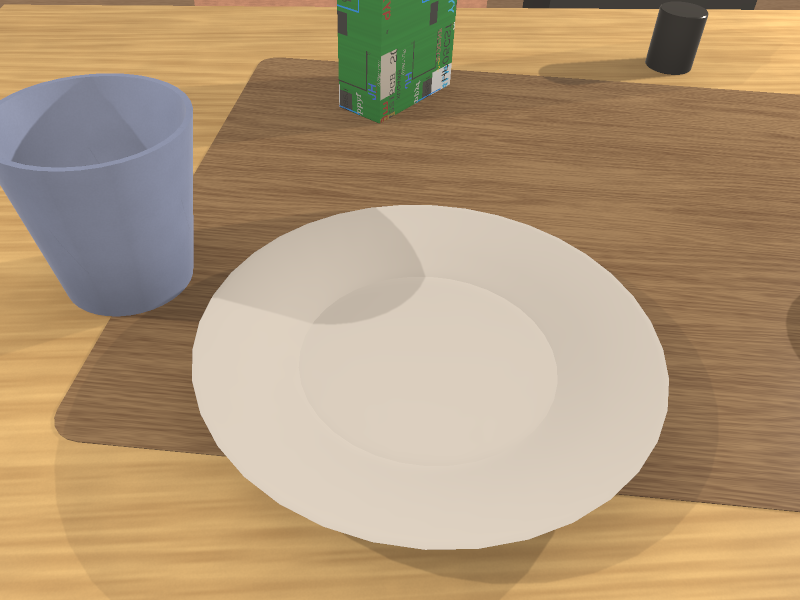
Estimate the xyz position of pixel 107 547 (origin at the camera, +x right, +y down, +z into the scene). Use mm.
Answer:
(-106, 89, 257)

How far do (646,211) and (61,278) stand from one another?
326 mm

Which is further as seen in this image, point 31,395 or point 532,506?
point 31,395

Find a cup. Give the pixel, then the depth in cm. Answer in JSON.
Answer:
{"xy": [111, 207], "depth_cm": 29.6}

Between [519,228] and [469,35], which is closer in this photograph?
[519,228]

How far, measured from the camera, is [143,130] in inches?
13.99

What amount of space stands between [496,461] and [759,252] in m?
0.22

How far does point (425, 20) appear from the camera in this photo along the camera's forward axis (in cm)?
49.1

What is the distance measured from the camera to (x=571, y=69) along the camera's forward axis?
1.921ft

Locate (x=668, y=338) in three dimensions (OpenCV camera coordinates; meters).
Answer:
(0.132, 0.019, 0.349)

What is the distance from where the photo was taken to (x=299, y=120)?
19.77 inches

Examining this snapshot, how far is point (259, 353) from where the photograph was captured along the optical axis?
31.7 cm

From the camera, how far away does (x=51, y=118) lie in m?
0.34

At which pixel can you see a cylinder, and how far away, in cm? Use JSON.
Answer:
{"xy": [676, 37], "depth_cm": 56.5}

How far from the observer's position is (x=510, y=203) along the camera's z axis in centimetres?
43.3

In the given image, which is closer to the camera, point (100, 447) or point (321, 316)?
point (100, 447)

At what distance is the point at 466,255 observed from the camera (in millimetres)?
376

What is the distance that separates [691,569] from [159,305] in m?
0.26

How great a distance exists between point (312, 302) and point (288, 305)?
0.041ft
